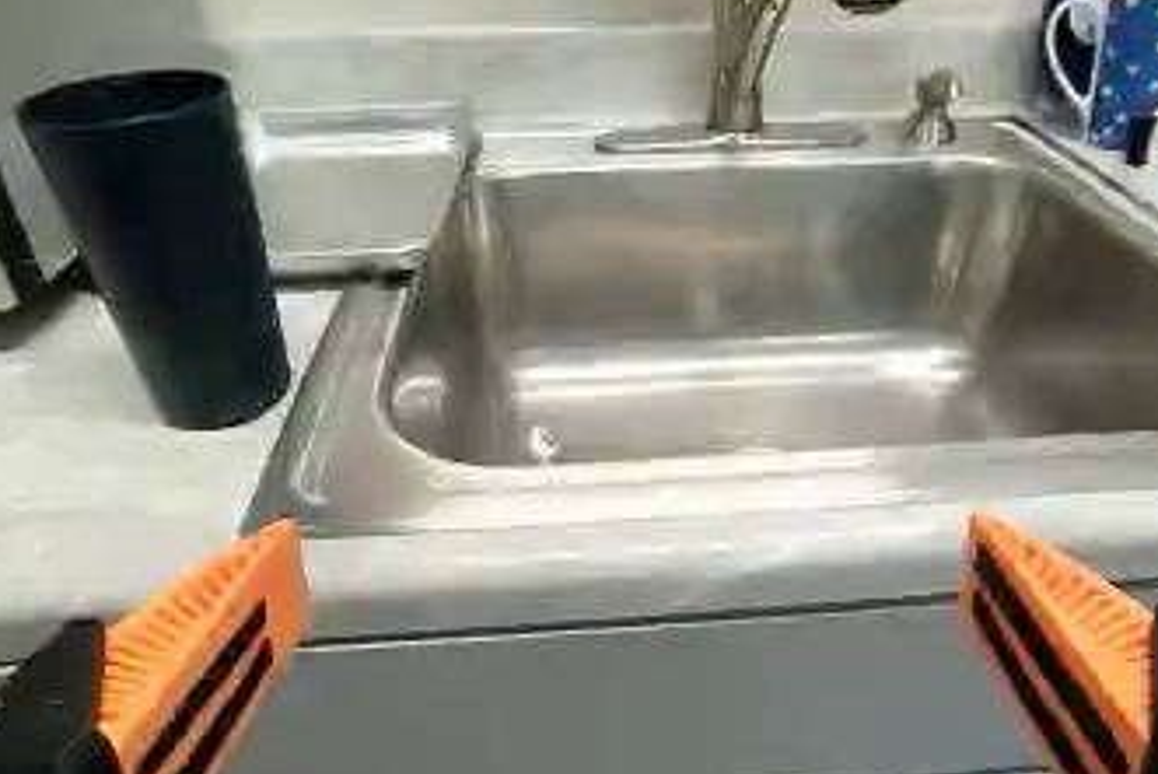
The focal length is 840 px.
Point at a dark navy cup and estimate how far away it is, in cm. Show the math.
Position in the image: (162, 250)
Opposite edges: (111, 76), (261, 415)
Apparent size = √((261 − 111)² + (415 − 76)²) = 371 px
Real size ≈ 18.2 cm
Distance = focal length × real size / apparent size = 840 × 18.2 / 371 = 41.2 cm
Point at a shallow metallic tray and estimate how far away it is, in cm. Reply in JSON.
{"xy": [358, 190], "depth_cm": 68.7}
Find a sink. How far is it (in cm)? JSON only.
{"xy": [837, 316], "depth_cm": 82.7}
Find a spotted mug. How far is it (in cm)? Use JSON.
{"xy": [1149, 54], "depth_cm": 72.0}
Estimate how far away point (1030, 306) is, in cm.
73.9
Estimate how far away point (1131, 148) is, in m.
0.756
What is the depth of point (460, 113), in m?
0.807
